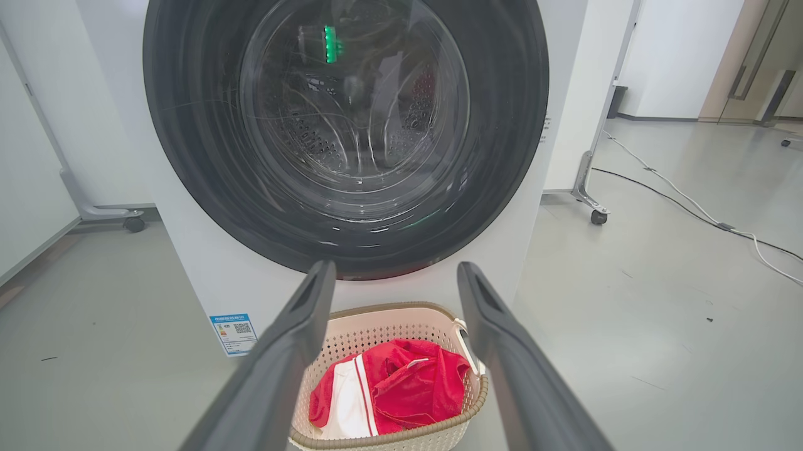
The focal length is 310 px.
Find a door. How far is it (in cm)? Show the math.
Position in the image: (187, 156)
Opposite edges: (160, 140), (537, 140)
Apparent size = 537 - 160 = 377 px
Real size ≈ 45.6 cm
Distance = focal length × real size / apparent size = 310 × 45.6 / 377 = 37.5 cm
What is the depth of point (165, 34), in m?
0.303
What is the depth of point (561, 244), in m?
0.990
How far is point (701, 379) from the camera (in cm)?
56.5
